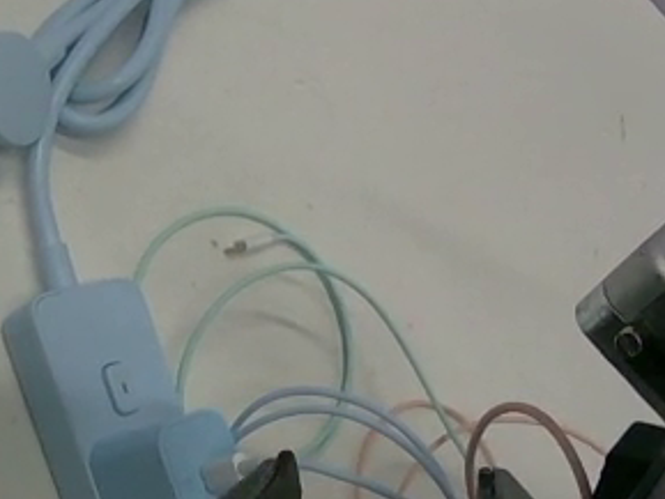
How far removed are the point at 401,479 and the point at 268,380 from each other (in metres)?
0.092

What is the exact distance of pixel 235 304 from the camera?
15.61 inches

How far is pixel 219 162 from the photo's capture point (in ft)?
1.357

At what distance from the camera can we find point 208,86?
0.421 m

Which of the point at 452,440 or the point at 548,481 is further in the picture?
the point at 548,481

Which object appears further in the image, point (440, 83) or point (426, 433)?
point (440, 83)

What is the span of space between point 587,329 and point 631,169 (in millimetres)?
570

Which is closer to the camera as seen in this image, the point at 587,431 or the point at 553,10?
the point at 587,431

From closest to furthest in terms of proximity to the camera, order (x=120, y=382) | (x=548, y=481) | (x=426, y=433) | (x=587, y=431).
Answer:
1. (x=120, y=382)
2. (x=426, y=433)
3. (x=548, y=481)
4. (x=587, y=431)

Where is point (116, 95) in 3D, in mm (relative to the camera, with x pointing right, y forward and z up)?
(-80, 359, 57)

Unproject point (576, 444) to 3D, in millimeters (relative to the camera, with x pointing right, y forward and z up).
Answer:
(154, 548, -123)

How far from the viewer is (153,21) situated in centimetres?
37.3

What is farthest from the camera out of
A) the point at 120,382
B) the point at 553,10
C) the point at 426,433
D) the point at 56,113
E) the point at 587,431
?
the point at 553,10

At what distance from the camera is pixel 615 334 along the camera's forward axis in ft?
0.539

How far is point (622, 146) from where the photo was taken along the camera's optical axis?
0.703m

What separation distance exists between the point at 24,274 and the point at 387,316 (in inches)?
7.37

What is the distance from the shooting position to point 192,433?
0.916ft

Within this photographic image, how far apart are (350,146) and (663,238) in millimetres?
323

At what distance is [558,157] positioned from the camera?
62.4 cm

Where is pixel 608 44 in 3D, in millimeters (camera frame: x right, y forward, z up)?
(222, 732, 163)

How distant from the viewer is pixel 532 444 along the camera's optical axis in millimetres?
517

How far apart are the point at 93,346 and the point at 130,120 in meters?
0.112

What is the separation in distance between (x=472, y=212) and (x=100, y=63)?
24.6 cm
